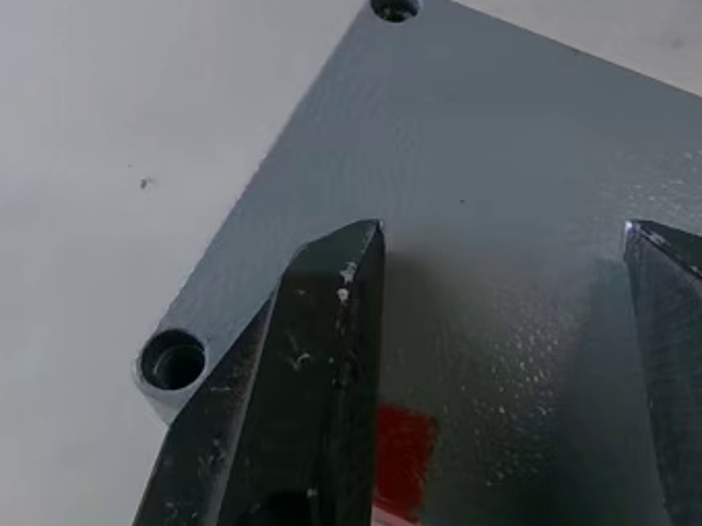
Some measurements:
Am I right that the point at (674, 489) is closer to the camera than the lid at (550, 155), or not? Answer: yes
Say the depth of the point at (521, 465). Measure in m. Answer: It's 0.094 m away.
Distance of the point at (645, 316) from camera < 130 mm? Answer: yes
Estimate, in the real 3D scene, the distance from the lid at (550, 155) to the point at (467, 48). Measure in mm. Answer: Roughly 22 mm in a straight line.
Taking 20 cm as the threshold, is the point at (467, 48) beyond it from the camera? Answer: no
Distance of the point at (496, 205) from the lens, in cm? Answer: Depth: 10.8 cm.
